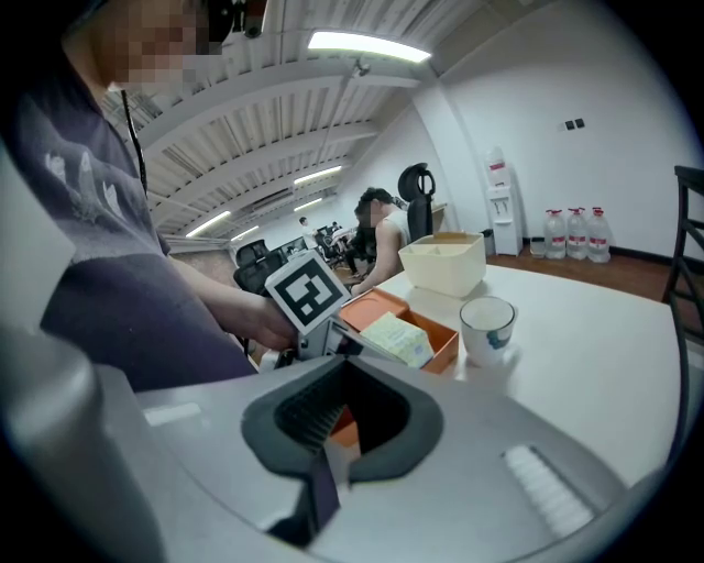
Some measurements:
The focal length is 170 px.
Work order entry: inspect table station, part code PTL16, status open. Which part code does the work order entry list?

The work order lists part code PTL16.

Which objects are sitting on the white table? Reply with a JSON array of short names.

["cream box", "orange box", "light green pack", "cup"]

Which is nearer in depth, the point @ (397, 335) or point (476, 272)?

the point @ (397, 335)

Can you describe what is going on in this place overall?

This looks like an indoor workspace with white walls and long ceiling lights, seen through a wide fisheye lens. A person in a dark shirt stands at the left beside a white table holding boxes and a cup, while other people are further back in the room. A water dispenser and some large bottles are by the wall on the right.

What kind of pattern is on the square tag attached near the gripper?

It has a black and white blocky pattern, like a printed fiducial marker.

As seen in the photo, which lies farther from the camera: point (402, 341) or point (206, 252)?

point (206, 252)

